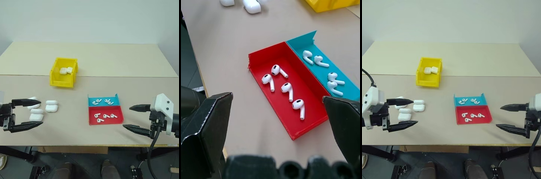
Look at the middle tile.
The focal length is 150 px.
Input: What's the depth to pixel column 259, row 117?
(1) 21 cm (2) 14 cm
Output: (1)
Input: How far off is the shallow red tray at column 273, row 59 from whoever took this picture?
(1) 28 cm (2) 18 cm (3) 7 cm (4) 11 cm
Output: (1)
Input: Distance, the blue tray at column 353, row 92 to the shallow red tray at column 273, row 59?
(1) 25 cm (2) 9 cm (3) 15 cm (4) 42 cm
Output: (3)
